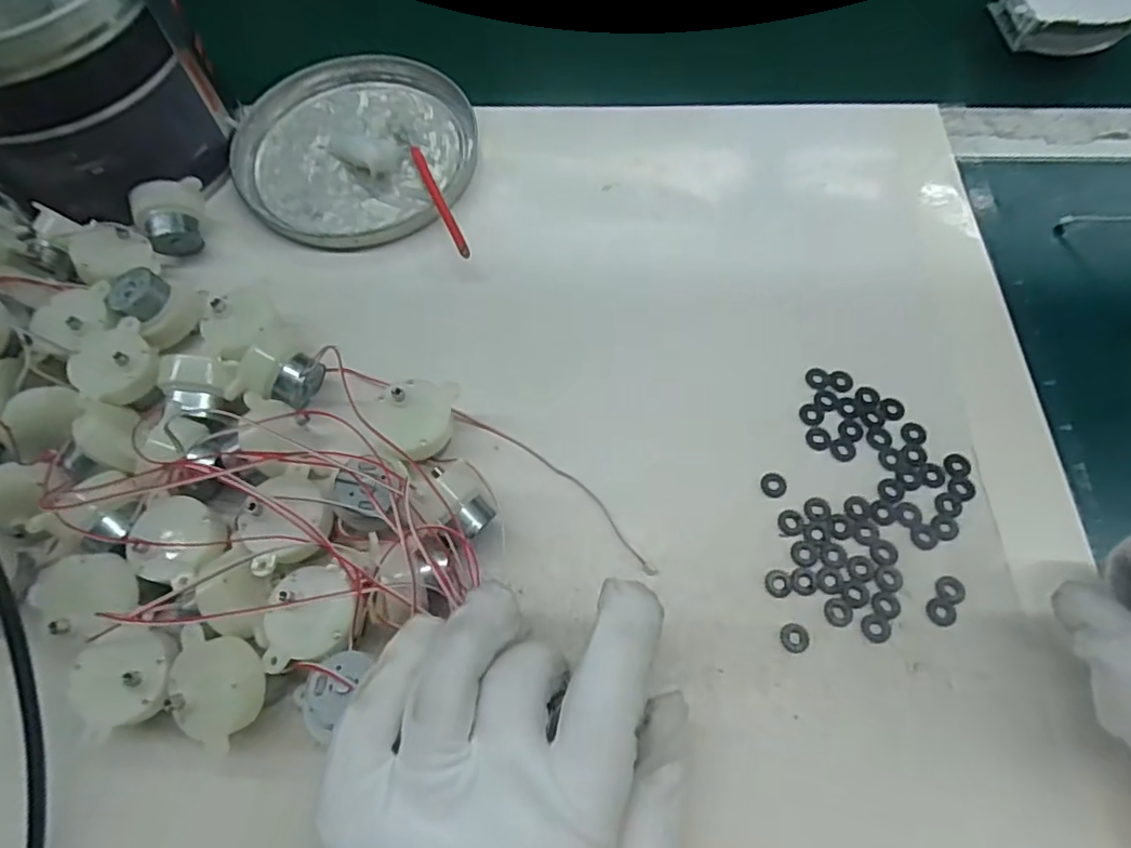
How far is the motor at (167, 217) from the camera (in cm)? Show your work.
Edge pixels: (167, 179), (167, 256)
True size ≈ 3.8 cm
Apparent size = 256 − 179 = 77 px
Focal length ≈ 640 px
Distance = focal length × true size / apparent size = 640 × 3.8 / 77 = 31.6 cm
